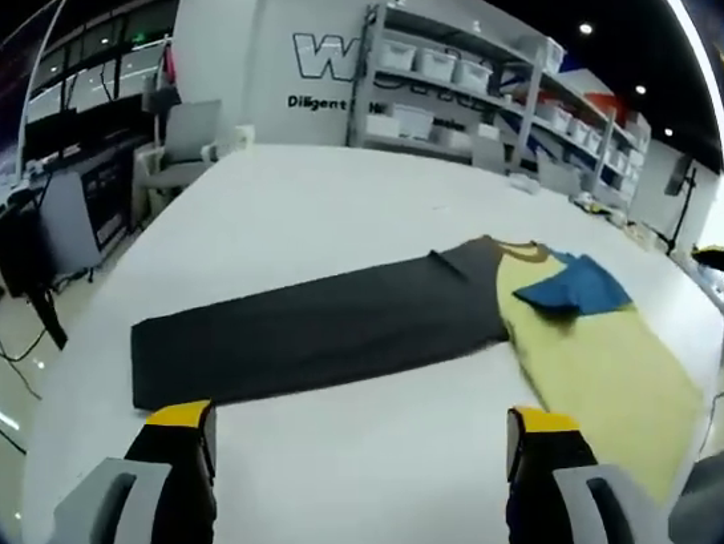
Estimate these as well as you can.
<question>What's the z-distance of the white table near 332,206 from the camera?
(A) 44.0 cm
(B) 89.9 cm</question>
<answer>A</answer>
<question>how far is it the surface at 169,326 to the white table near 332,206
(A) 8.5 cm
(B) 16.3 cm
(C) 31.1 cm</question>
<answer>C</answer>
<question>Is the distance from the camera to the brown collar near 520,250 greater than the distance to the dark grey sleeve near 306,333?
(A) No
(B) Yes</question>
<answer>B</answer>
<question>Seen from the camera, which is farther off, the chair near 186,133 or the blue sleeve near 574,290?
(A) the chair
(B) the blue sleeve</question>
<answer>A</answer>
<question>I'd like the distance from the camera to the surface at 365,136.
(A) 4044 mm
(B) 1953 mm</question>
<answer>B</answer>
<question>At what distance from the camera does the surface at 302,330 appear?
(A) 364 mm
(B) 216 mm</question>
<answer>B</answer>
